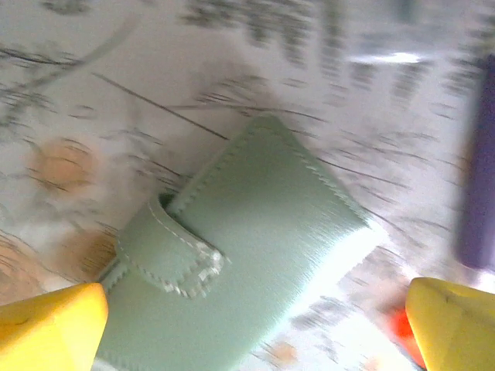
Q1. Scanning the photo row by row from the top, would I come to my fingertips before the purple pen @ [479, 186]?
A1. No.

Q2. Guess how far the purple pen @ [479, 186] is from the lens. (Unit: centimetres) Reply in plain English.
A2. The depth is 12.6 cm.

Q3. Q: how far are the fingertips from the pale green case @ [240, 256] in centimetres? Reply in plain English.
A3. About 1.8 cm.

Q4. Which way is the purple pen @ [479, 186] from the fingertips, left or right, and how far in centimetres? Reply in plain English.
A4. That's 9.5 cm to the right.

